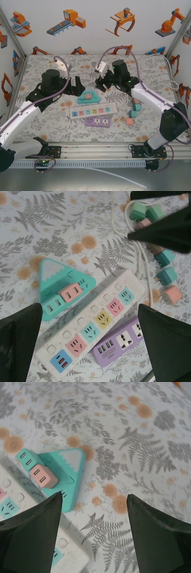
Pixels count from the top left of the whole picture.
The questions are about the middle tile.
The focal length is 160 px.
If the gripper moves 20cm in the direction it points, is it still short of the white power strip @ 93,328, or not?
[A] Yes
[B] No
[B] No
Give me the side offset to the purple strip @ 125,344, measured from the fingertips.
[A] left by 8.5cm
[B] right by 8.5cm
[B] right by 8.5cm
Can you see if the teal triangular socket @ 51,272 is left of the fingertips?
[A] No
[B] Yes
[B] Yes
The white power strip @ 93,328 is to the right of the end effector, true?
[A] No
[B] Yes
[B] Yes
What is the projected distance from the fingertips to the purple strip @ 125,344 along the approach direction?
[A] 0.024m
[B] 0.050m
[B] 0.050m
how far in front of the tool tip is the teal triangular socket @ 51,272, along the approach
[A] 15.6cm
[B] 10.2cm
[A] 15.6cm
